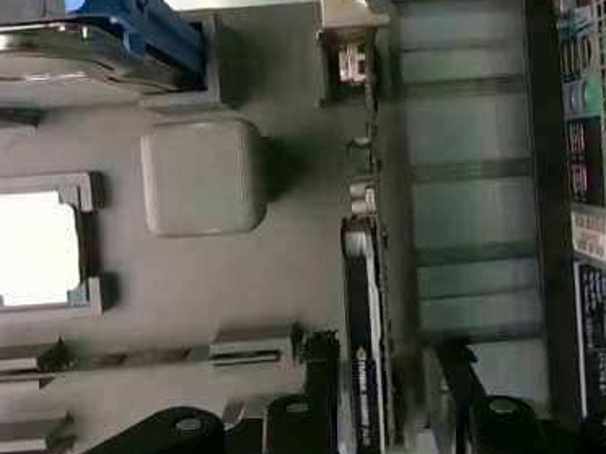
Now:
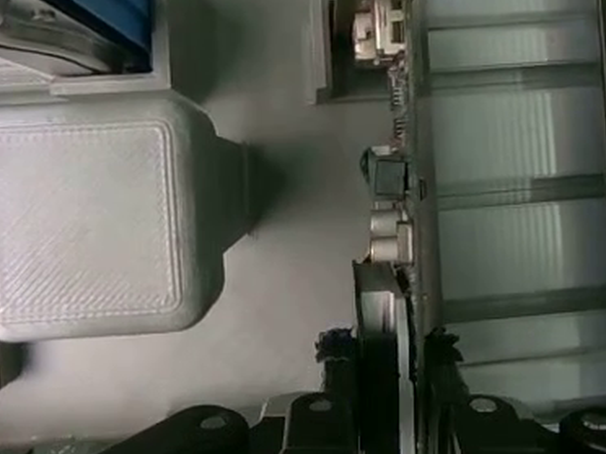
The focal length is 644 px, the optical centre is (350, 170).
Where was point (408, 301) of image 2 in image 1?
[373, 236]
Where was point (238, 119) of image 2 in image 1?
[265, 119]
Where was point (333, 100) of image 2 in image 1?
[331, 105]
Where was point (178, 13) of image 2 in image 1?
[221, 47]
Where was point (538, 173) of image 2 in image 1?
[484, 157]
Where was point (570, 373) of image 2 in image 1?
[508, 305]
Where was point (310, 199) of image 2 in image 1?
[316, 177]
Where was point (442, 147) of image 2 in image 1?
[412, 139]
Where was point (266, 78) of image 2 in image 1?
[283, 90]
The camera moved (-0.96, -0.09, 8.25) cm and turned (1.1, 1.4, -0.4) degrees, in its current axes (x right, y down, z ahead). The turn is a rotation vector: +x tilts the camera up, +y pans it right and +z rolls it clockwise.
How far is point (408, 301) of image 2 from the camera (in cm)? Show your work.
Same point in image 1: (373, 236)
Lens distortion: small
Without the rotation = (373, 236) rotated by (-1.1, -1.4, 0.4) degrees = (357, 249)
Parallax in y = 249 - 301 = -52 px
Pixels from centre = 249 - 170 = 79 px
Depth = (focal length * move down - pixels from centre * move ahead) / parallax = (644 * (-0.09) - 79 * 8.25) / (-52) = (-57.96 - 651.75) / (-52) = -709.71 / (-52) = 13.6 cm
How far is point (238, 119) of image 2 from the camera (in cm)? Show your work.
Same point in image 1: (265, 119)
Lens distortion: small
Without the rotation = (265, 119) rotated by (-1.1, -1.4, 0.4) degrees = (249, 131)
Parallax in y = 131 - 119 = 12 px
Pixels from centre = 131 - 170 = -39 px
Depth = (focal length * move down - pixels from centre * move ahead) / parallax = (644 * (-0.09) - (-39) * 8.25) / 12 = (-57.96 - (-321.75)) / 12 = 263.79 / 12 = 22.0 cm
